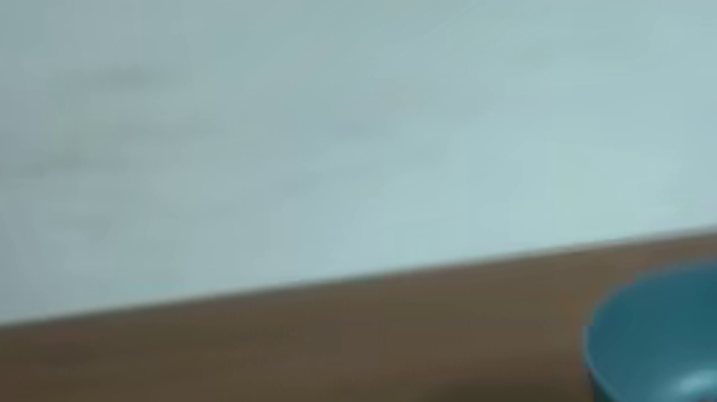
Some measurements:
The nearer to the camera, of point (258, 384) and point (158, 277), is point (258, 384).
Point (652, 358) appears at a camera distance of 0.396 m.
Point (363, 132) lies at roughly 0.631 m from the camera.
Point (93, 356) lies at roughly 0.586 m from the camera.
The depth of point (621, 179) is 0.674 m.
